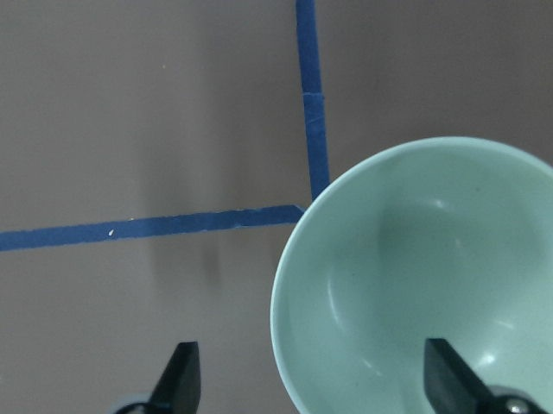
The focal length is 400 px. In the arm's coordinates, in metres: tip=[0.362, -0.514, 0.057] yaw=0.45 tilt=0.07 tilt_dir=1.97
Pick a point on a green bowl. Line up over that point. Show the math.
Green bowl: at (427, 241)
Going straight down, the gripper lands at: (307, 338)
Gap right in the image ≈ 0.060 m
Gap up in the image ≈ 0.037 m
Image right, in the arm's axes = (cos(yaw), sin(yaw)) = (cos(0.45), sin(0.45)) = (0.900, 0.435)
Image up, in the arm's axes = (-sin(yaw), cos(yaw)) = (-0.435, 0.900)
Move = gap right × image right + gap up × image up = 0.060 × (0.900, 0.435) + 0.037 × (-0.435, 0.900) = (0.038, 0.059) m
New position = tip + move = (0.362, -0.514) + (0.038, 0.059) = (0.400, -0.455) m
Length of the move = √(0.038² + 0.059²) = 0.070 m
Already lined up (within 0.02 m)? 0.070 ≥ 0.02, so no
